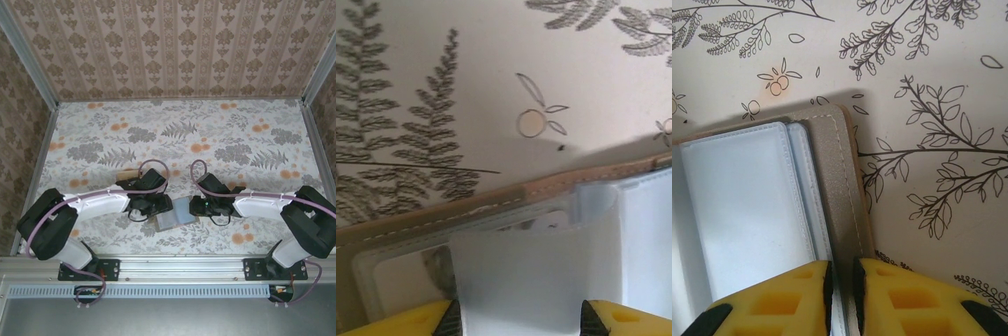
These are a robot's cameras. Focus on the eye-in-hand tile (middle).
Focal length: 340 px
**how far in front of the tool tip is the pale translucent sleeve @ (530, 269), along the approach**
9 millimetres

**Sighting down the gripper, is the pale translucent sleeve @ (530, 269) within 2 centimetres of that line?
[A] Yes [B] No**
[A]

